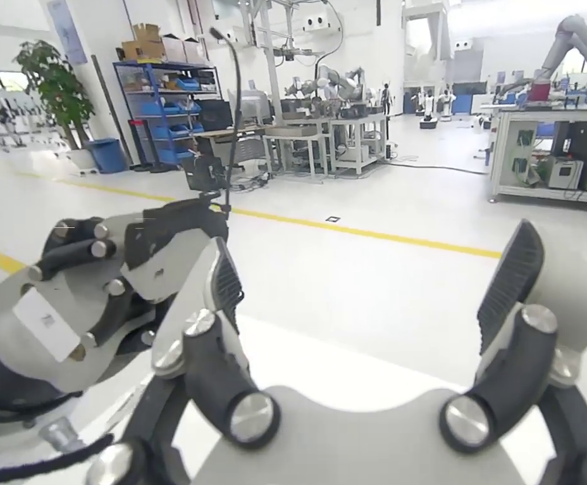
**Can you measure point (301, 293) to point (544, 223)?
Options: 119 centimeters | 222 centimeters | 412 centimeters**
222 centimeters

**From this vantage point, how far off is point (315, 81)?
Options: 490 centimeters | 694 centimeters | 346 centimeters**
346 centimeters

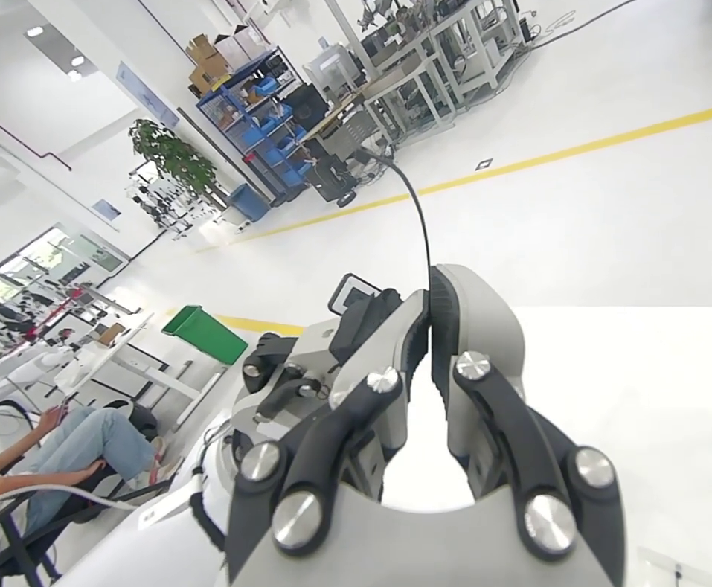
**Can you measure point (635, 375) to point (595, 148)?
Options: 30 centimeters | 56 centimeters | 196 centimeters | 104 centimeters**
196 centimeters

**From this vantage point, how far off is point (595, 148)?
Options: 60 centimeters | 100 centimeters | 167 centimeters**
167 centimeters

